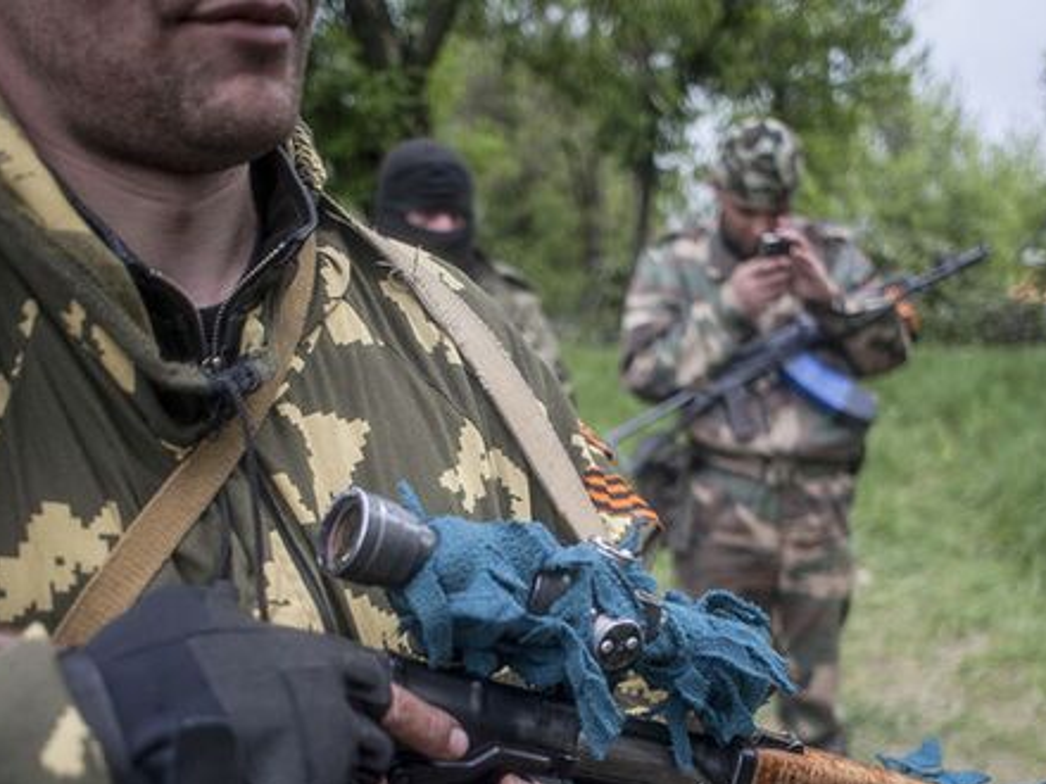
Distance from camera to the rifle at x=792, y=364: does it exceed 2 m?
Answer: Yes.
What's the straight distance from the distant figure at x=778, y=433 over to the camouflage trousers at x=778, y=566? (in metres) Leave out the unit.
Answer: 0.283
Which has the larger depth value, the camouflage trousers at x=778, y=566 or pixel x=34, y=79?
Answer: camouflage trousers at x=778, y=566
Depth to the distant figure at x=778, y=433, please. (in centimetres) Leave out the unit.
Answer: 371.1
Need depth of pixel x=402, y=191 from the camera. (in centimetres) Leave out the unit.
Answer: 388.8
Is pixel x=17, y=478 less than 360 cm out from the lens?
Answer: Yes.
